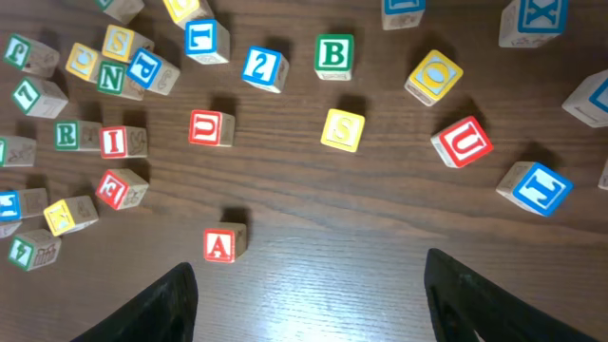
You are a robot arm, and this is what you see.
(1) how far away is the point at column 468, row 69 from the camera in this shot
Solution: 0.258 metres.
(2) Is it the case that the point at column 62, row 43 lies farther from the camera than the point at column 492, row 55?
Solution: Yep.
(3) Between the point at column 236, row 19 and the point at column 506, row 310, which is further from where the shot was taken?
Solution: The point at column 236, row 19.
(4) Straight-line distance, the point at column 468, row 69 to the point at column 492, row 55?
Solution: 0.021 metres.
(5) How far does the camera sit from the point at column 220, row 304?
Solution: 0.313 metres.
(6) Give me the range from the camera to the point at column 267, row 184.
Solution: 0.298 metres.
(7) What's the length of the vector from the point at column 62, row 43 to the point at column 506, row 310?
Solution: 0.448 metres.
